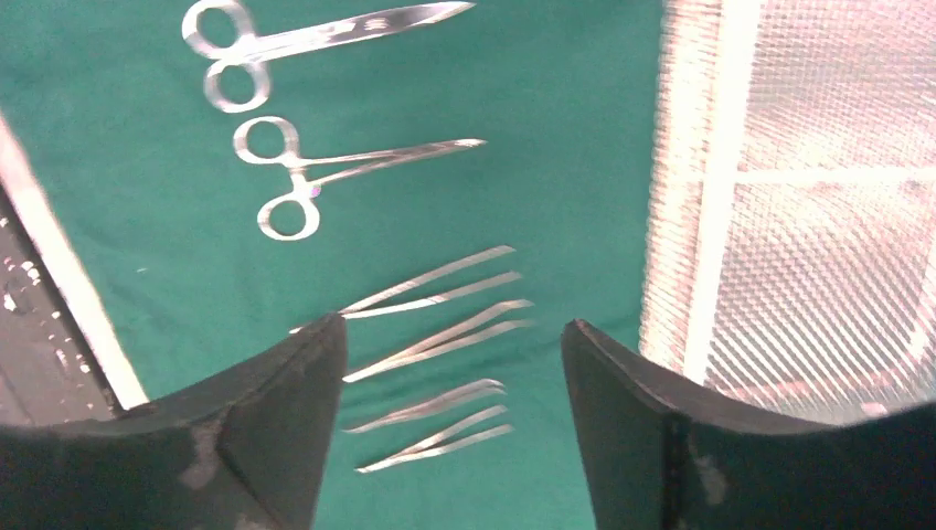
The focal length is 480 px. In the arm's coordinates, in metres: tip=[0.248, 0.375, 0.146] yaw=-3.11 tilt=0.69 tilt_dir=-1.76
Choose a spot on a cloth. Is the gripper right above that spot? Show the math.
Cloth: at (528, 74)
Where the gripper would land: (416, 257)
Offset right in the image: about 0.061 m
Offset up in the image: about 0.100 m
Image right, in the arm's axes = (cos(yaw), sin(yaw)) = (cos(-3.11), sin(-3.11)) = (-1.000, -0.032)
Image up, in the arm's axes = (-sin(yaw), cos(yaw)) = (0.032, -1.000)
Move = offset right * image right + offset up * image up = 0.061 * (-1.000, -0.032) + 0.100 * (0.032, -1.000) = (-0.058, -0.102) m
New position = tip + move = (0.248, 0.375) + (-0.058, -0.102) = (0.190, 0.273) m
Distance to move = sqrt((-0.058)^2 + (-0.102)^2) = 0.117 m
Lined up (within 0.02 m)? 0.117 >= 0.02, so no
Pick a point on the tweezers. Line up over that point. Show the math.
Tweezers: at (486, 387)
Where the gripper would land: (416, 257)
Offset right in the image: about 0.041 m
Offset up in the image: about -0.084 m
Image right, in the arm's axes = (cos(yaw), sin(yaw)) = (cos(-3.11), sin(-3.11)) = (-1.000, -0.032)
Image up, in the arm's axes = (-sin(yaw), cos(yaw)) = (0.032, -1.000)
Move = offset right * image right + offset up * image up = 0.041 * (-1.000, -0.032) + (-0.084) * (0.032, -1.000) = (-0.044, 0.083) m
New position = tip + move = (0.248, 0.375) + (-0.044, 0.083) = (0.204, 0.458) m
Distance to move = sqrt((-0.044)^2 + 0.083^2) = 0.094 m
Lined up before the move (within 0.02 m)? 0.094 >= 0.02, so no
